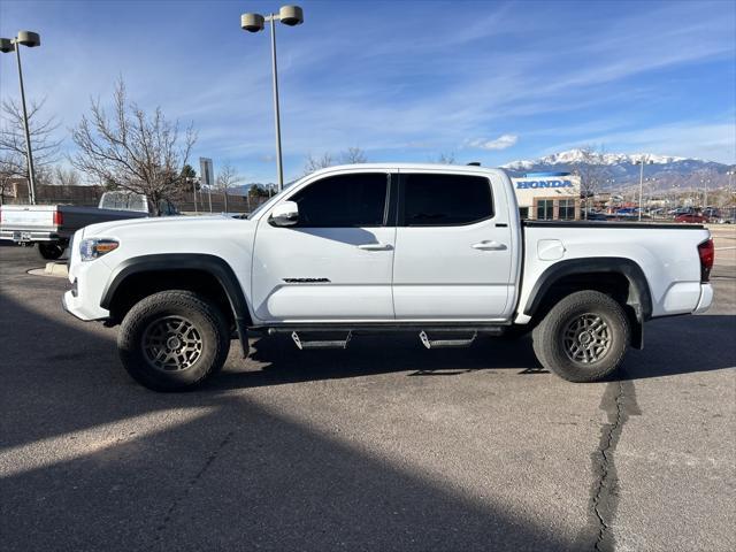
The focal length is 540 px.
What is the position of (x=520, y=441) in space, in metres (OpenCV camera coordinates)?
(1.09, 1.18, 3.84)

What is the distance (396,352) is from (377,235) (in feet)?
6.09

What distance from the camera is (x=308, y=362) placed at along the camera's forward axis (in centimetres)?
559

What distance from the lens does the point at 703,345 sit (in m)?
6.50

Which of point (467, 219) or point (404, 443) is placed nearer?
point (404, 443)

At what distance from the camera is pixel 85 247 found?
4.53m

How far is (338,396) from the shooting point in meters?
4.66

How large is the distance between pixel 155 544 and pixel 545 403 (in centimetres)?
323

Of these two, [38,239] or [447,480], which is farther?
[38,239]

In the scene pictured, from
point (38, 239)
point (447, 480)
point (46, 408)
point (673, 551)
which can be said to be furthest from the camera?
point (38, 239)

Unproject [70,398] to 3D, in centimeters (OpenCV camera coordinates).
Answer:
(-249, 103, 451)

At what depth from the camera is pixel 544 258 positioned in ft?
15.8

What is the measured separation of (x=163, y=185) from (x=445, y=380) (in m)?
10.7

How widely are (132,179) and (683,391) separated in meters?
13.1

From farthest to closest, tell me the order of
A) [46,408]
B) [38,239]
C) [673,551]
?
1. [38,239]
2. [46,408]
3. [673,551]

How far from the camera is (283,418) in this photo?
418cm

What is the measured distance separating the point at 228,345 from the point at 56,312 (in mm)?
4663

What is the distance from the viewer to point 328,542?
2658 millimetres

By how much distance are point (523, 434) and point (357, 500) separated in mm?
1527

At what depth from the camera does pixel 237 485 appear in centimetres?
317

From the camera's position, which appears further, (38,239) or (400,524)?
(38,239)

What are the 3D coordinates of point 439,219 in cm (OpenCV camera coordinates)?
(64, -50, 477)

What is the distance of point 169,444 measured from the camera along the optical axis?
3.69m
